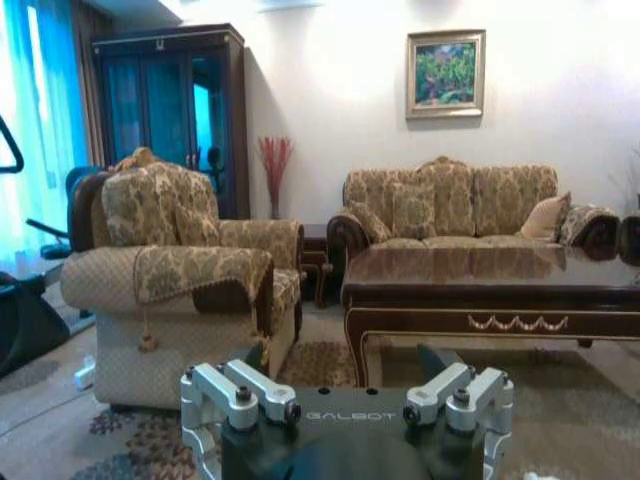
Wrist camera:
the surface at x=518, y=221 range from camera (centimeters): 307
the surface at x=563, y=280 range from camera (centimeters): 155
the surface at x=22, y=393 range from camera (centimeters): 188
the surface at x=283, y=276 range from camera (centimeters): 203
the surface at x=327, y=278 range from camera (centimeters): 298
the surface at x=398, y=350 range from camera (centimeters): 222
